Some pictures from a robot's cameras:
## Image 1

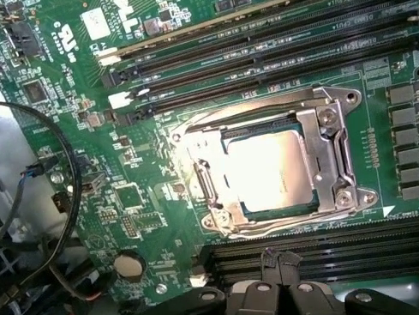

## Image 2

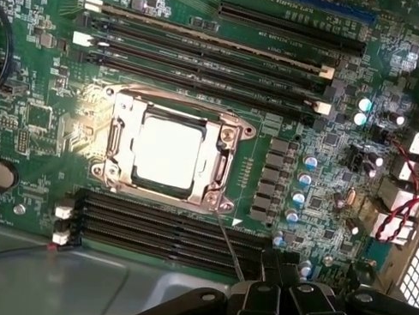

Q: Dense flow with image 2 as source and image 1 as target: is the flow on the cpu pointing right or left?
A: Right
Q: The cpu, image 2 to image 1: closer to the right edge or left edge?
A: Right edge
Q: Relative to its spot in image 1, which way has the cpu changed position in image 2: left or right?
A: Left
